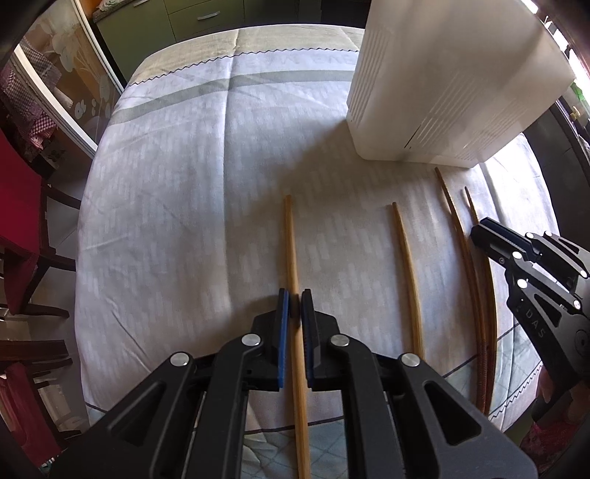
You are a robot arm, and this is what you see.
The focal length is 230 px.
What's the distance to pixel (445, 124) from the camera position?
~4.1 inches
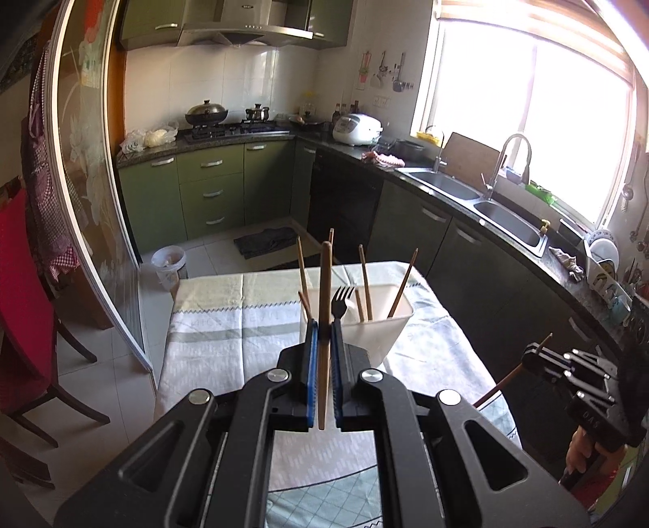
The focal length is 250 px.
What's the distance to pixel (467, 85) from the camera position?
~42.6 inches
